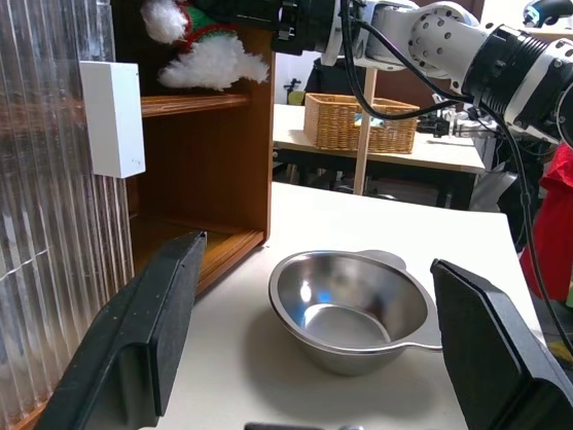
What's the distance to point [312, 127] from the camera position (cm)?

112.5

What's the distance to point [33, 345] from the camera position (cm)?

19.8

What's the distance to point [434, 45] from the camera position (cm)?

31.0

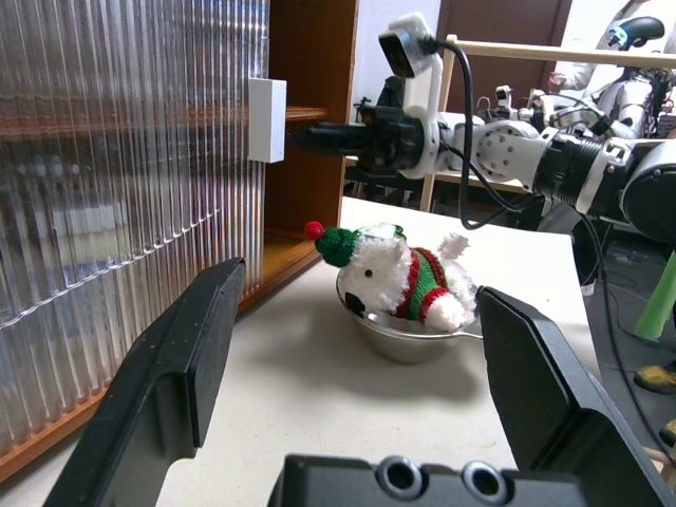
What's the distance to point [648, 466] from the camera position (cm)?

6.1

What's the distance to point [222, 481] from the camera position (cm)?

21.5

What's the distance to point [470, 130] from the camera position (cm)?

36.4

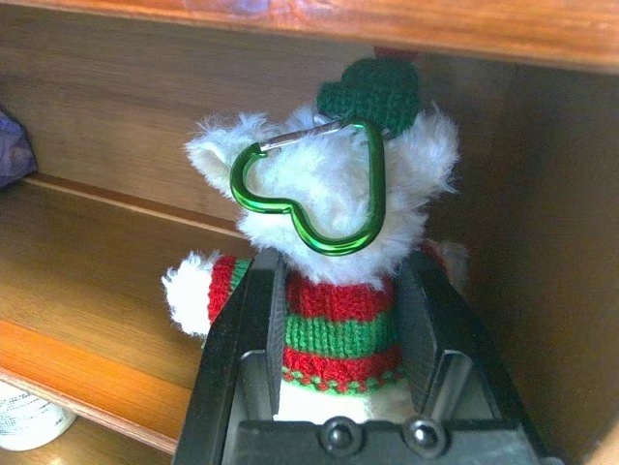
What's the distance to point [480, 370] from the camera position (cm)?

6.6

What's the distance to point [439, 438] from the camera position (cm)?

5.7

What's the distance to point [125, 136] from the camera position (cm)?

28.5

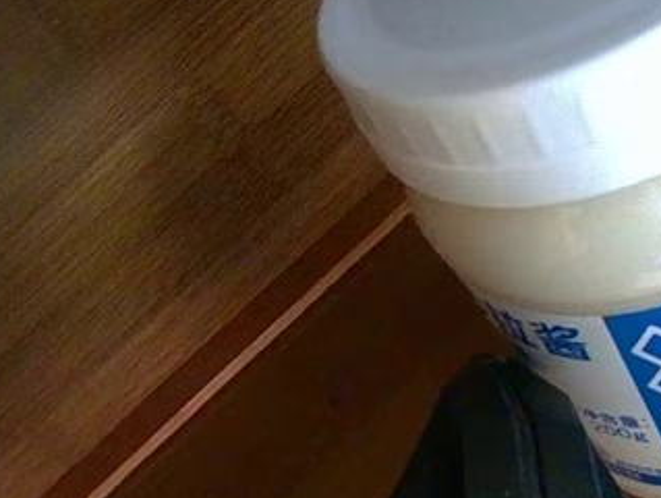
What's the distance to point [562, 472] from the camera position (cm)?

8.0

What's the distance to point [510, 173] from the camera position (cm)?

7.3

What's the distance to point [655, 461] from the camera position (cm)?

10.4

